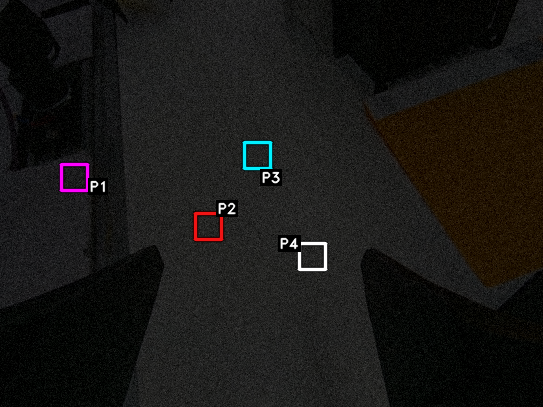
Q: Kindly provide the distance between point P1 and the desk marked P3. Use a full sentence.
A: A straight line from point P1 to the desk marked P3 would be 24.1 centimeters long.
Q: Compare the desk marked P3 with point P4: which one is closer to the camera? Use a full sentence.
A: Comparing how far the desk marked P3 and point P4 are from the camera, the nearer is point P4.
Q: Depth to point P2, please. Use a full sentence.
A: Point P2 sits 39.6 centimeters from the camera.
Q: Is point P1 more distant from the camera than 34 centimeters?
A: yes
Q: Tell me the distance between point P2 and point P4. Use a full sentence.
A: As the crow flies, point P2 to point P4 is 11.8 centimeters.
